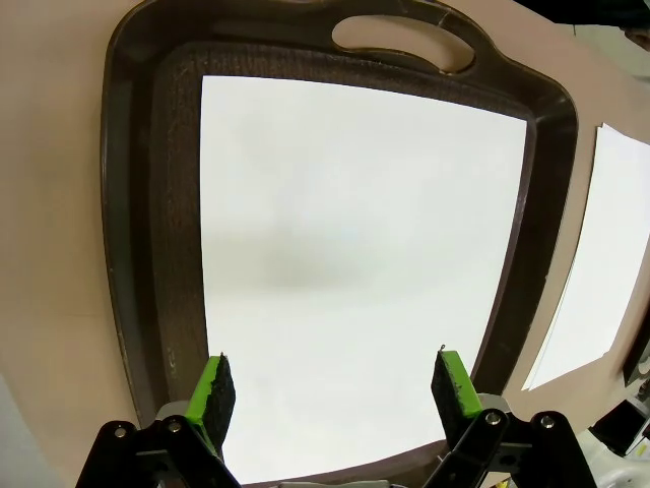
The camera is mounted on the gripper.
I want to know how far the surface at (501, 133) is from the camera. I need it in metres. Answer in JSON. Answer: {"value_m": 0.216}
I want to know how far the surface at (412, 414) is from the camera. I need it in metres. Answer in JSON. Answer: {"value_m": 0.285}
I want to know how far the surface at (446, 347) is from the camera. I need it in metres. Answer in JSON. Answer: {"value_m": 0.267}
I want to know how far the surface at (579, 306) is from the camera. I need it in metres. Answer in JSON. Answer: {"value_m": 0.336}
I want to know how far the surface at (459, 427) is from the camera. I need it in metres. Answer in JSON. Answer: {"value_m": 0.097}
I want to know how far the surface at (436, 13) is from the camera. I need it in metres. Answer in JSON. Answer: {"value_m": 0.145}
